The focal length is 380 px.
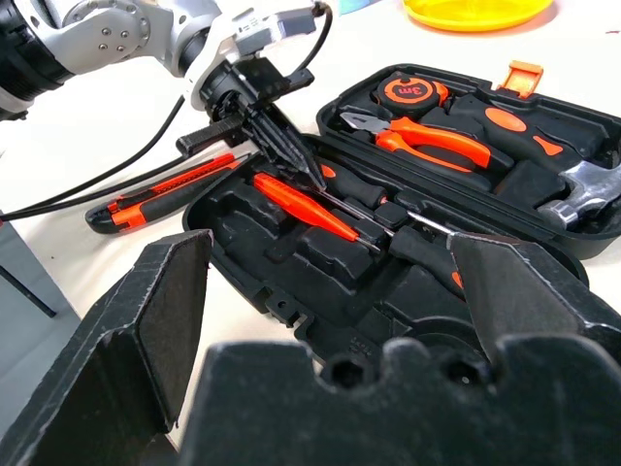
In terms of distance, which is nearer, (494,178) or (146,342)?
(146,342)

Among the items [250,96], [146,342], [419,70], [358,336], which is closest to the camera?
[146,342]

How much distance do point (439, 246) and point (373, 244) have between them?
4.0 cm

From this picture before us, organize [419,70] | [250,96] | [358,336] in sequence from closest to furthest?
[358,336] → [250,96] → [419,70]

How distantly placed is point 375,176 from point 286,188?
67mm

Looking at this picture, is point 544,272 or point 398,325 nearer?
point 544,272

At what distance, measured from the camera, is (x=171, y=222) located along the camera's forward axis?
31.8cm

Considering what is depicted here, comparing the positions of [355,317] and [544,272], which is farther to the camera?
[355,317]

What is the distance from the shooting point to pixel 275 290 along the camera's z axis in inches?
9.16

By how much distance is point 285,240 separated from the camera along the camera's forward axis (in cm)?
27.5

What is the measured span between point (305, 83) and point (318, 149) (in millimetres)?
55

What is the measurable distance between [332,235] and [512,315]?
186 millimetres

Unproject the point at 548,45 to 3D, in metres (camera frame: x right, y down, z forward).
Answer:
(0.262, -0.202, 0.415)

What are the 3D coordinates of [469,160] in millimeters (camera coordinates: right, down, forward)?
(122, -53, 289)

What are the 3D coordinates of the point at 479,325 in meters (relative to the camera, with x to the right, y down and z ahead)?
(0.039, 0.022, 0.087)

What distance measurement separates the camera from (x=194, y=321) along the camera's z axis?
0.084 m

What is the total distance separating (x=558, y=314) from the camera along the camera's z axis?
0.062 metres

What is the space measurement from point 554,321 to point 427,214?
0.674 ft

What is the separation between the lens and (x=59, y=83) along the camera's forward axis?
0.856 feet

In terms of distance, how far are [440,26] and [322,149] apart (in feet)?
0.924

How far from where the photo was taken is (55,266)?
0.303m

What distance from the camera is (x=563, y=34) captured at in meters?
0.427

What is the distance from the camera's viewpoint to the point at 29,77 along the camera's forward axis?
244 millimetres
